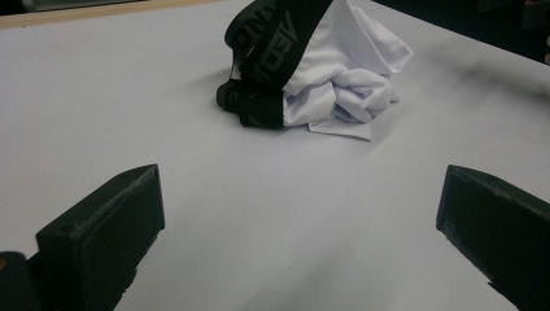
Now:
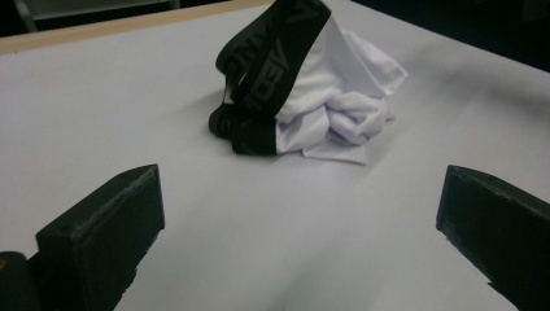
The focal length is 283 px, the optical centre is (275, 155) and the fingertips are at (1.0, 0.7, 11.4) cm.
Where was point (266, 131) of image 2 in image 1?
[274, 103]
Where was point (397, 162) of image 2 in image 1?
[402, 140]
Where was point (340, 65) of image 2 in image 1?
[347, 42]
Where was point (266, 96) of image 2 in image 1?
[275, 66]
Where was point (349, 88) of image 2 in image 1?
[355, 66]
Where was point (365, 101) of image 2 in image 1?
[371, 77]
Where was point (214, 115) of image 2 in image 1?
[222, 89]
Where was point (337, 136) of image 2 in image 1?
[343, 113]
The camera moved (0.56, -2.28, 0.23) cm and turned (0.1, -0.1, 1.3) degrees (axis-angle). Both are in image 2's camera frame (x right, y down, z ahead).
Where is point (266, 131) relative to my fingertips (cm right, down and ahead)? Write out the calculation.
Match in image 1: (274, 103)
Lens distortion: small
With the camera's turn undone = (274, 103) rotated by (-0.1, 0.1, -1.3) degrees = (273, 104)
Disparity in y = 104 - 131 = -27 px
Pixels from centre = 104 - 155 = -51 px
Depth = (focal length * move down - pixels from centre * move ahead) / disparity = (283 * (-2.28) - (-51) * 0.23) / (-27) = (-645.24 - (-11.73)) / (-27) = -633.51 / (-27) = 23.5 cm
Right of the camera = (x - centre x) * depth / focal length = (266 - 275) * 23.5 / 283 = -0.7 cm
Down from the camera = (y - centre y) * depth / focal length = (131 - 155) * 23.5 / 283 = -2.0 cm
Offset = (right, down, depth) - fingertips = (-0.7, -2.0, 23.5) - (1.0, 0.7, 11.4) = (-1.7, -2.7, 12.1) cm
Between the fingers? no
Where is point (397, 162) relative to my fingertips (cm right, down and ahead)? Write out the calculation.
Match in image 1: (402, 140)
Lens distortion: small
With the camera's turn undone = (402, 140) rotated by (-0.1, 0.1, -1.3) degrees = (402, 138)
Disparity in y = 138 - 162 = -24 px
Pixels from centre = 138 - 155 = -17 px
Depth = (focal length * move down - pixels from centre * move ahead) / disparity = (283 * (-2.28) - (-17) * 0.23) / (-24) = (-645.24 - (-3.91)) / (-24) = -641.33 / (-24) = 26.7 cm
Right of the camera = (x - centre x) * depth / focal length = (397 - 275) * 26.7 / 283 = 11.5 cm
Down from the camera = (y - centre y) * depth / focal length = (162 - 155) * 26.7 / 283 = 0.7 cm
Offset = (right, down, depth) - fingertips = (11.5, 0.7, 26.7) - (1.0, 0.7, 11.4) = (10.5, 0.0, 15.3) cm
Between the fingers? no
